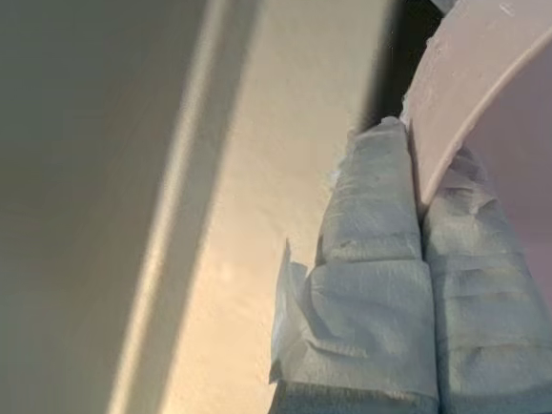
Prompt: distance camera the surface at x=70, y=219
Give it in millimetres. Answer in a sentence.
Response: From where the picture was taken, the surface at x=70, y=219 is about 541 millimetres away.

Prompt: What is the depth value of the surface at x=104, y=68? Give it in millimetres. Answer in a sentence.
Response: In camera coordinates, the surface at x=104, y=68 has a depth of 531 millimetres.

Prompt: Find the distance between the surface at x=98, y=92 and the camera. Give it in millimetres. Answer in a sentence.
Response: The surface at x=98, y=92 is at a depth of 532 millimetres.

